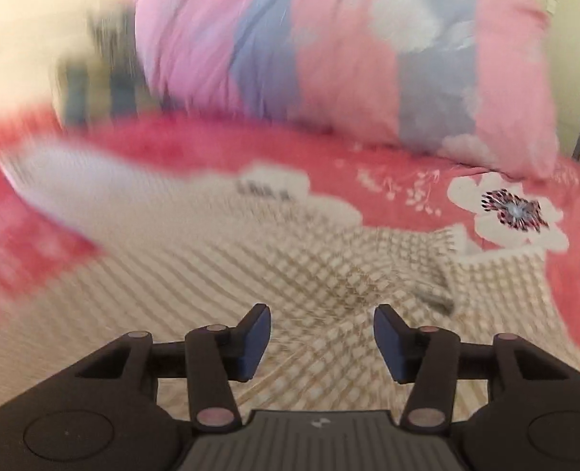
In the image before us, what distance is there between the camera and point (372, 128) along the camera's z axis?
615 mm

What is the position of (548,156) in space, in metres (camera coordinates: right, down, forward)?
(0.521, -0.163, 0.578)

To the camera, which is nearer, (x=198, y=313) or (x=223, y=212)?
(x=198, y=313)

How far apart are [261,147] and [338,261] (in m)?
0.342

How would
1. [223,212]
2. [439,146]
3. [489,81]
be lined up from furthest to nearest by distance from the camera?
[439,146] → [489,81] → [223,212]

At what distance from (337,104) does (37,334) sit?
0.565 m

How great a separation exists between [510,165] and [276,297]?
0.544 m

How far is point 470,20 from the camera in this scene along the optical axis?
1.540 feet

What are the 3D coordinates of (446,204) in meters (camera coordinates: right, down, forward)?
(0.238, -0.048, 0.511)

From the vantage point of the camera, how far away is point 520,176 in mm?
600

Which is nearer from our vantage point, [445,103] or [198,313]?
[198,313]

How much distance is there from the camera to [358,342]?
27.5 centimetres

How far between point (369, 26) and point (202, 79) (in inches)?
12.62

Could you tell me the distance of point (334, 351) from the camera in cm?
26.7

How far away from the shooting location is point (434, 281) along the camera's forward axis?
32.2 centimetres

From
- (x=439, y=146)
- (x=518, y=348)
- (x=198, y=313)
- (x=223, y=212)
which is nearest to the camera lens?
(x=518, y=348)

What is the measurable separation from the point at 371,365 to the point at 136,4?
749mm

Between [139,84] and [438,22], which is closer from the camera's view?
[438,22]

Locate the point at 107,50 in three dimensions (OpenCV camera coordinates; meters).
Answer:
(-0.404, -0.393, 0.628)

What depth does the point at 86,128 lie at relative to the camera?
0.622m

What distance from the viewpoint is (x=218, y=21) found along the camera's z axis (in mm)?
543

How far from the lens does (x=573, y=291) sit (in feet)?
1.180

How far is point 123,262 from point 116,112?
486 mm
